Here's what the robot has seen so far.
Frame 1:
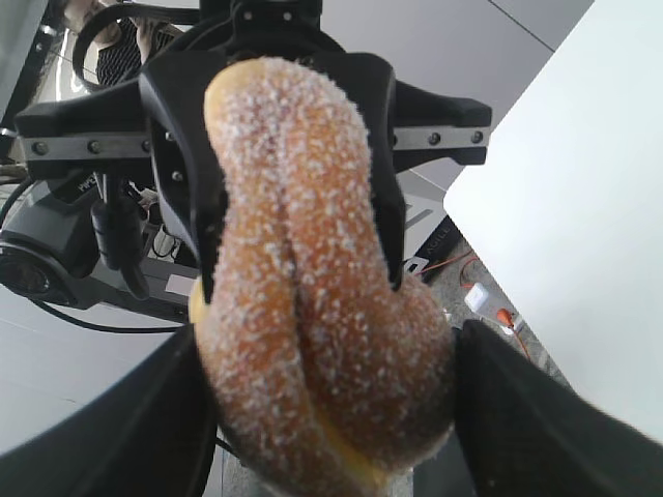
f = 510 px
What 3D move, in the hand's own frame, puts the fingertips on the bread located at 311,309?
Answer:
left 0.3 cm, then up 2.8 cm, then back 3.1 cm
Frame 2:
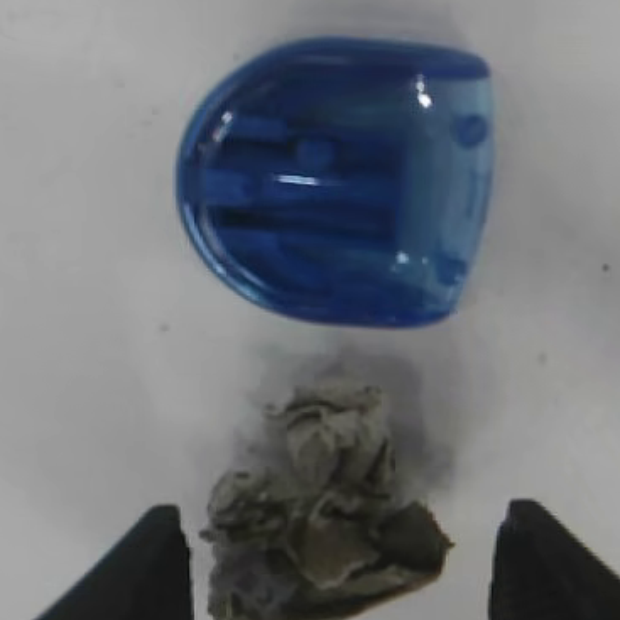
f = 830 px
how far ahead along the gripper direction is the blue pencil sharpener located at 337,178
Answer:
0.7 cm
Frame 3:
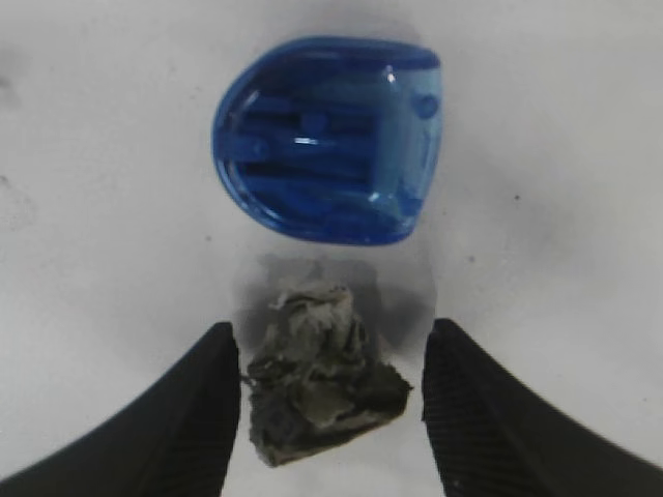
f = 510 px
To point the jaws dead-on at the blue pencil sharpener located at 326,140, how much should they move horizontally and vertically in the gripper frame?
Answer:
left 0.0 cm, then up 5.0 cm
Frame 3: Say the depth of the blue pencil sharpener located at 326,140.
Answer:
9.0 cm
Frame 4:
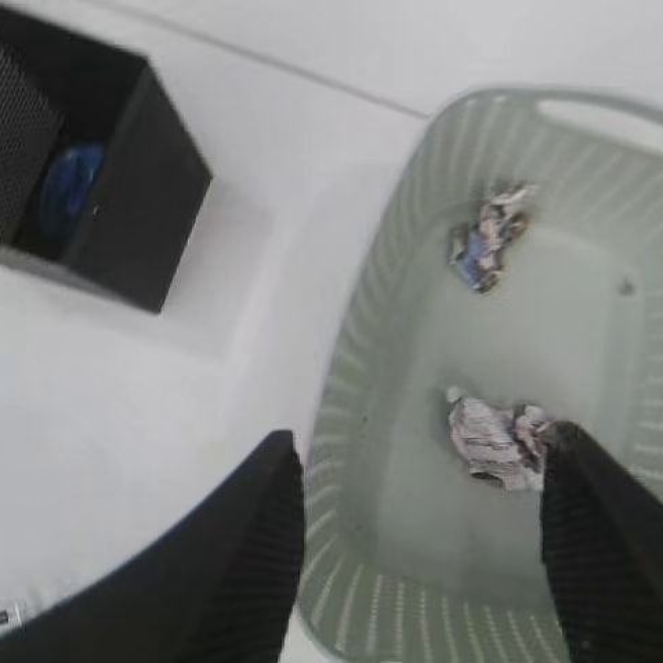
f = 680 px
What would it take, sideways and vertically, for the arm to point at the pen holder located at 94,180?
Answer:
left 9.9 cm, then up 2.0 cm
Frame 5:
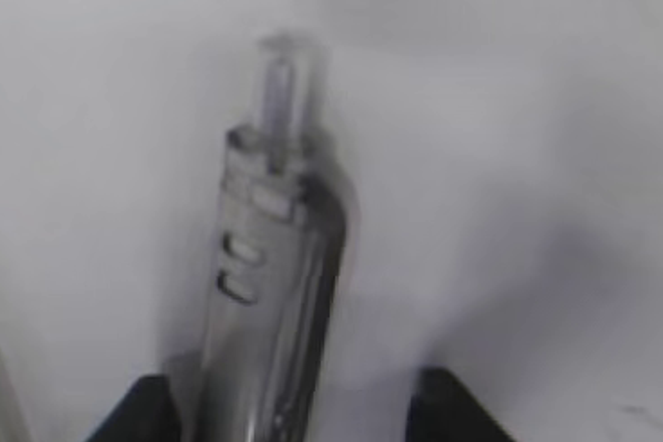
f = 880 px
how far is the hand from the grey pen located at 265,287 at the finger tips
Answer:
2.5 cm
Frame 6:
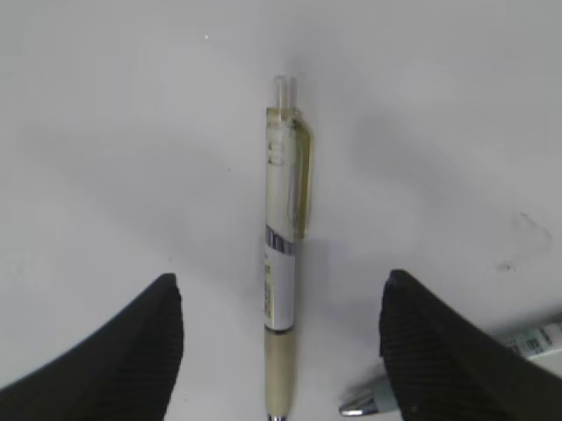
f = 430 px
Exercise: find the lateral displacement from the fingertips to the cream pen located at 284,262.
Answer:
right 0.3 cm
